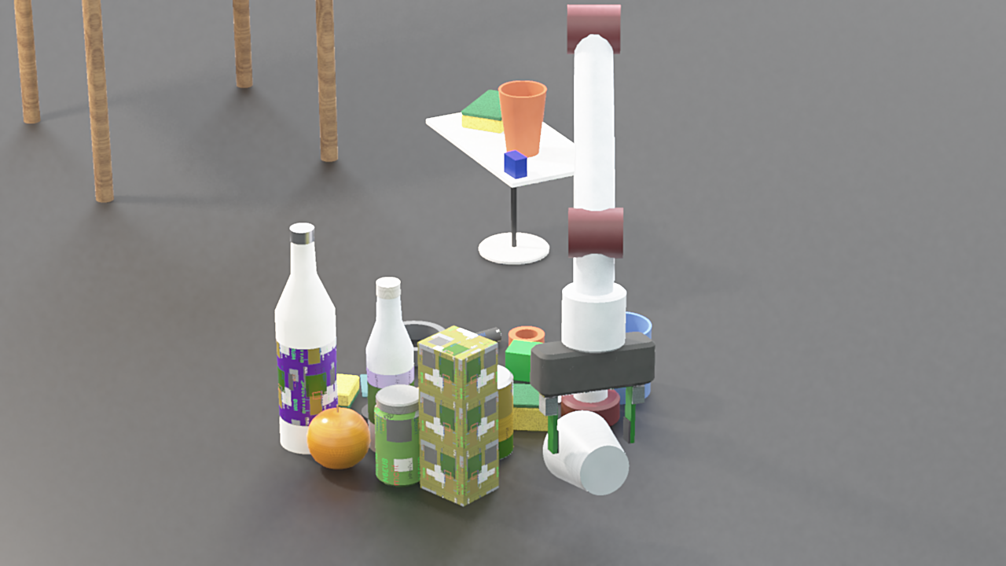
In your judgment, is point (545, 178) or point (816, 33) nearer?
point (545, 178)

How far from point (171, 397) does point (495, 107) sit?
731mm

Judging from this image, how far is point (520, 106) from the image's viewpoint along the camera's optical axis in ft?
13.35

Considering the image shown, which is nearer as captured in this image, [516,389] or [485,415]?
[485,415]

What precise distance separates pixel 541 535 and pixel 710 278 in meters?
0.80

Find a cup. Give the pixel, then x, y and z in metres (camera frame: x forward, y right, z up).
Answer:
[523, 115], at (4.077, 0.029, 0.240)

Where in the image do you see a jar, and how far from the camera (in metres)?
(398, 435), 3.540 metres

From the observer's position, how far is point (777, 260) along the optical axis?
4210 mm

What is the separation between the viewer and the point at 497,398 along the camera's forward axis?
3520 mm

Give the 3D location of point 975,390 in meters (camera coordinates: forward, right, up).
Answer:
(3.815, 0.635, -0.144)

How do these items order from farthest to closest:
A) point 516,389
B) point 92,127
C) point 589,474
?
1. point 92,127
2. point 516,389
3. point 589,474

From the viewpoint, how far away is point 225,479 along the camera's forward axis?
3596mm

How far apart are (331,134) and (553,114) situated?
418mm

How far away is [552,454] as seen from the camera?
11.180 ft

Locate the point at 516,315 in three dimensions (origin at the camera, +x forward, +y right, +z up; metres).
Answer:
(4.039, 0.020, -0.046)

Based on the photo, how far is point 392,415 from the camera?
139.13 inches

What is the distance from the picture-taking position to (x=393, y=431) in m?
3.54

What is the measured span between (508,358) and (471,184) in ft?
2.29

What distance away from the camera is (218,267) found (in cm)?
419.7
